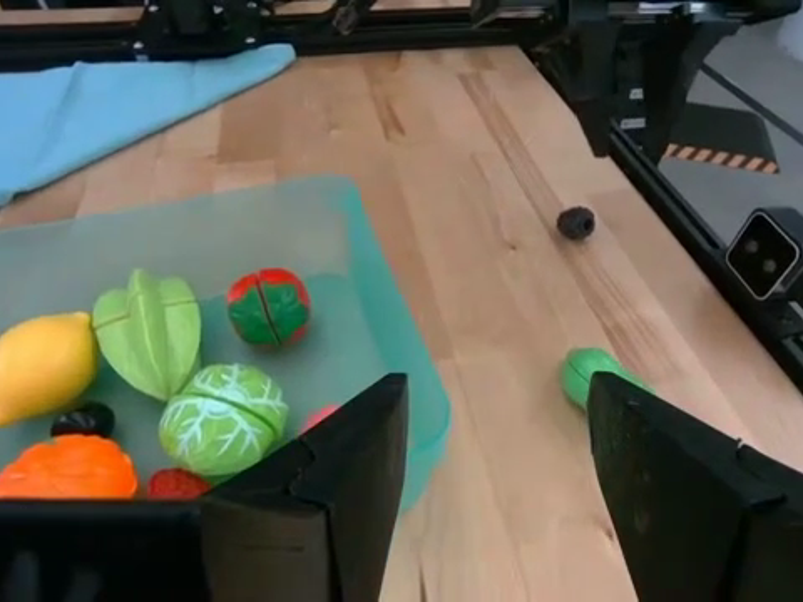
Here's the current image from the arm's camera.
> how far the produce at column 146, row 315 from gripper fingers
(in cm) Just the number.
22.5
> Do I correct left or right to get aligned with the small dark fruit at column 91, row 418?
left
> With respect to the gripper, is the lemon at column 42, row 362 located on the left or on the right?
left
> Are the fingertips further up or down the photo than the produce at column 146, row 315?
down
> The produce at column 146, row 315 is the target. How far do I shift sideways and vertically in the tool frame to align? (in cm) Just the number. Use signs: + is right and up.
(-16.0, -4.0)
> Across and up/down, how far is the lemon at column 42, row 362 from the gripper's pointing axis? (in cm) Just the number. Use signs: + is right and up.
(-20.0, -5.5)
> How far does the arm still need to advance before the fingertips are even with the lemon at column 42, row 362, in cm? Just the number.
13.1
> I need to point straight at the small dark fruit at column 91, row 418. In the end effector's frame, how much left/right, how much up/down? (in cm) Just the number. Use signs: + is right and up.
(-17.5, -7.8)
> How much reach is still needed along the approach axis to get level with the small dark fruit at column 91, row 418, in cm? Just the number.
11.9
